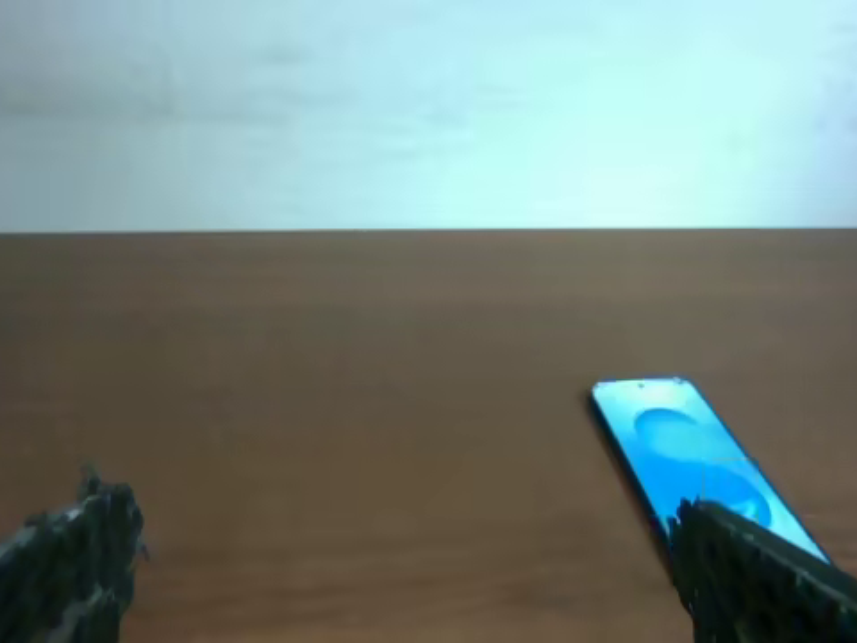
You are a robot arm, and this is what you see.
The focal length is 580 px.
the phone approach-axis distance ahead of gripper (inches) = 8.1
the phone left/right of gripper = right
